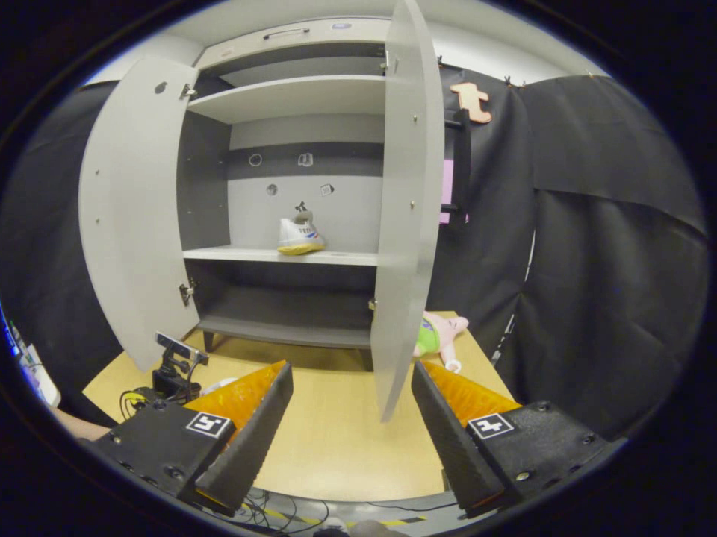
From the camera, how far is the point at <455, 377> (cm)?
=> 12 cm
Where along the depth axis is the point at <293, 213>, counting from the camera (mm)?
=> 698 mm
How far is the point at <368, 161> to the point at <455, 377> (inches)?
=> 27 in
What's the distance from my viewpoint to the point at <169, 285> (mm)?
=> 415 mm
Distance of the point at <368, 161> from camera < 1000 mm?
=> yes
